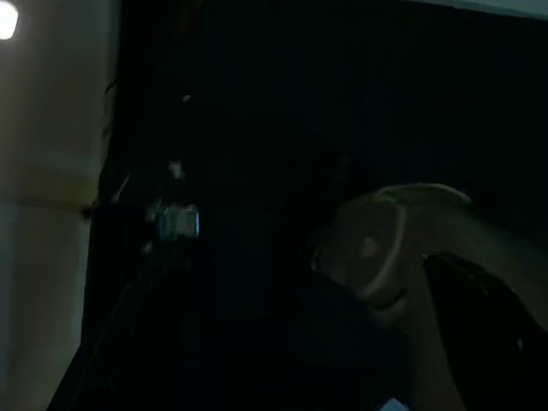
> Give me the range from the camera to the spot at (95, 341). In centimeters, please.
7.4 cm
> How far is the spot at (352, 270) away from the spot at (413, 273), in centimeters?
14.6 cm
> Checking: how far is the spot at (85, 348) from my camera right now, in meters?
0.073 m
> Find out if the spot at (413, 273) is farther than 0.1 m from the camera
Yes
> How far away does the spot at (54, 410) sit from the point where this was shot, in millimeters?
66 mm
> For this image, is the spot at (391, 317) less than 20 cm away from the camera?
No
